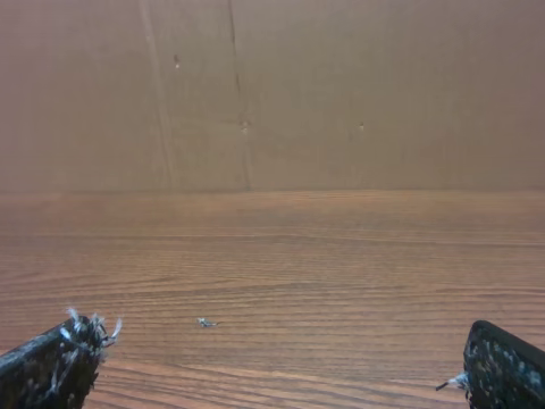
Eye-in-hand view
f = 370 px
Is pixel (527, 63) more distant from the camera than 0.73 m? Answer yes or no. no
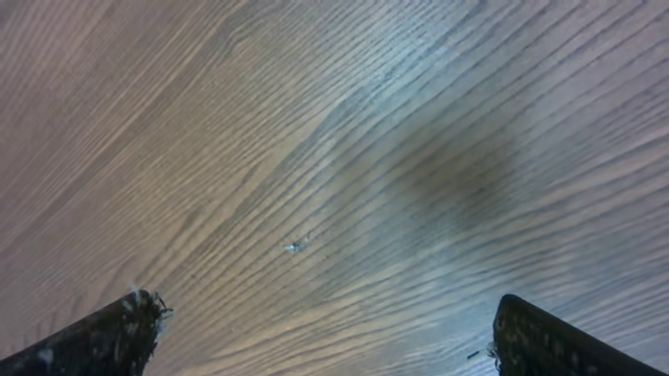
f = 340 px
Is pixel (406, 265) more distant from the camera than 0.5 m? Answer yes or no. no
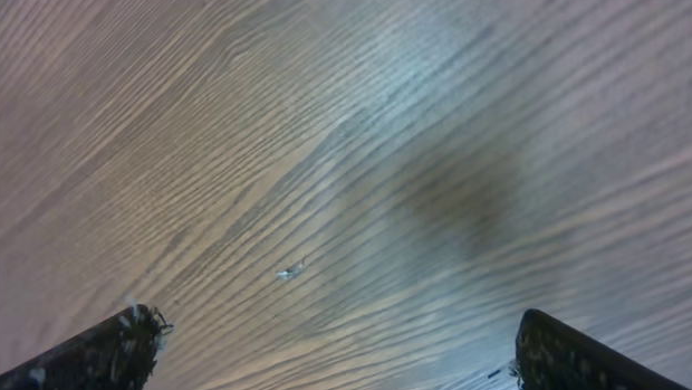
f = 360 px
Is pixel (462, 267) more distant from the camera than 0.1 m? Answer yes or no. yes
